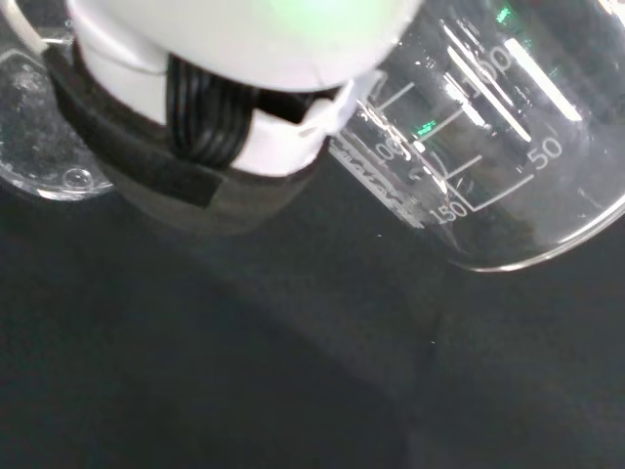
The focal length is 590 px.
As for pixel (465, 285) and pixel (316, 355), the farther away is pixel (465, 285).
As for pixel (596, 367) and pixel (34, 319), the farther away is pixel (596, 367).
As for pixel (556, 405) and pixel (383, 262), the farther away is pixel (556, 405).
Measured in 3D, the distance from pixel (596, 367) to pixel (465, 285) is twelve centimetres.
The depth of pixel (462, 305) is thirty-three centimetres.
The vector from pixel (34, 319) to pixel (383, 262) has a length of sixteen centimetres.
